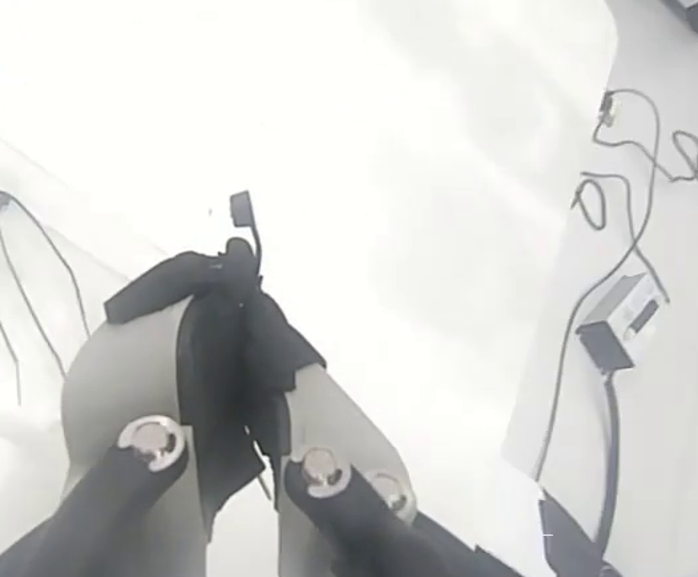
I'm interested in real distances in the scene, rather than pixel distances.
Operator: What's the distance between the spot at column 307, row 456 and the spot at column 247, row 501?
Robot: 0.213 m
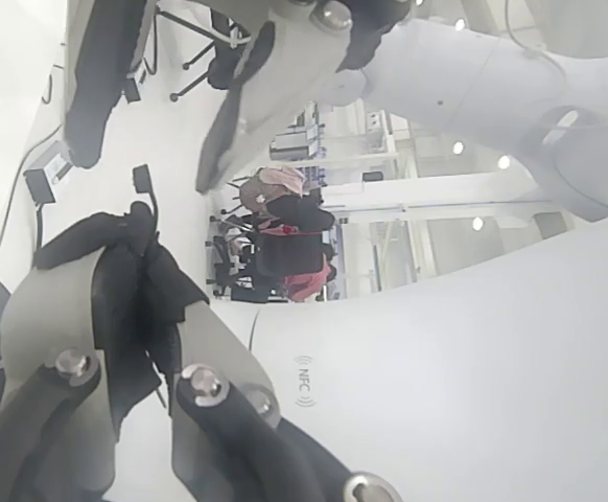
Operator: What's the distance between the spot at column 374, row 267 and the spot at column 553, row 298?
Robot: 4.582 m
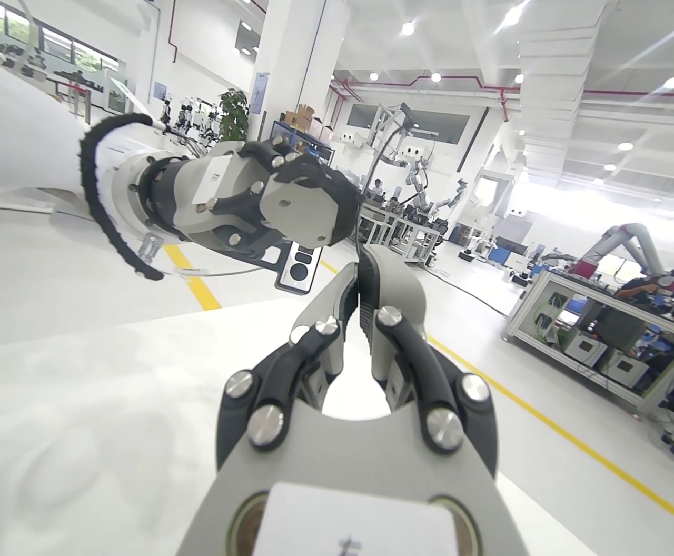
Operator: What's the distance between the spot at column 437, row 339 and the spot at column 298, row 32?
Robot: 5.502 m
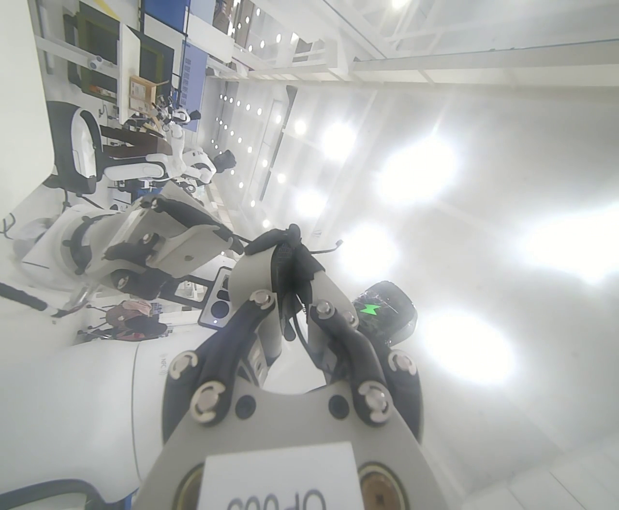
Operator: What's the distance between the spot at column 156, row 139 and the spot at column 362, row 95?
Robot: 3.926 m
